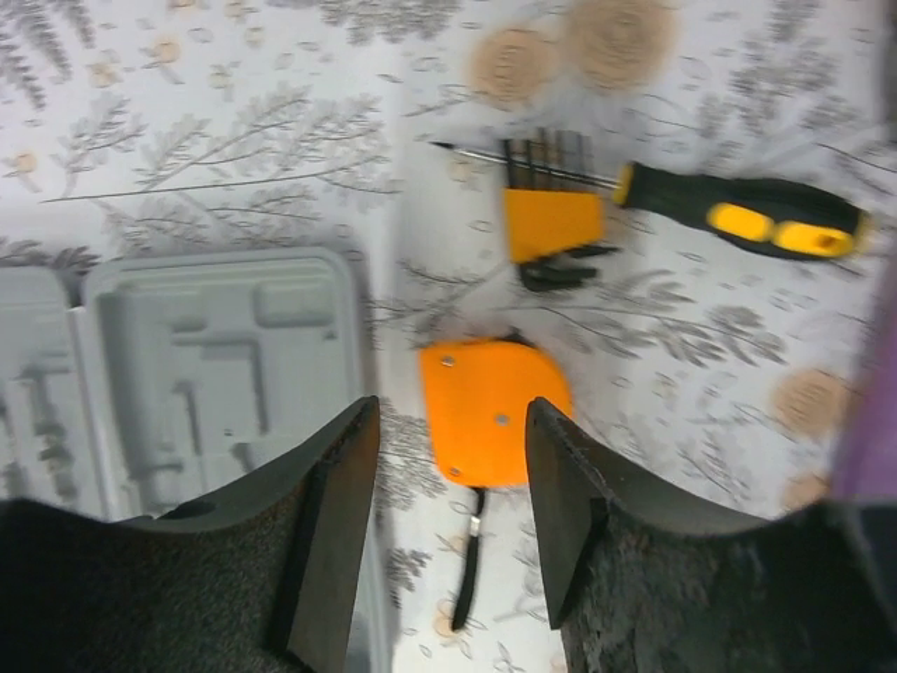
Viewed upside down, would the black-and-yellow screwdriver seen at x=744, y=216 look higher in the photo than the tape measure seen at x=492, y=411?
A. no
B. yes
A.

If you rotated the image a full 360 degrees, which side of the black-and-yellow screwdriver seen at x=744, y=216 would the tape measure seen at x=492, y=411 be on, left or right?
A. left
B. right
A.

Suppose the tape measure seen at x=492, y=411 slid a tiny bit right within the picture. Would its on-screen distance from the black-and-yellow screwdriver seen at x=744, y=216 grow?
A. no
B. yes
A.

